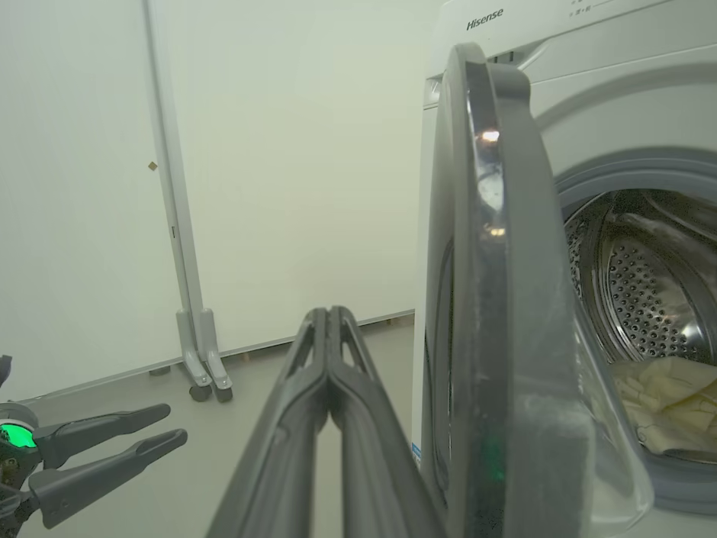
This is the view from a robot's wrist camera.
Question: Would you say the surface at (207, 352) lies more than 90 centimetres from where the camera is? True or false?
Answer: true

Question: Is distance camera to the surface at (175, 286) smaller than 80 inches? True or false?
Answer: true

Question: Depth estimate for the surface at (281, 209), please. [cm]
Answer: around 115.5 centimetres

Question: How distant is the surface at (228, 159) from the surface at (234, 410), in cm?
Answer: around 71.3 centimetres

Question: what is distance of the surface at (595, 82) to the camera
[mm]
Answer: around 296 millimetres

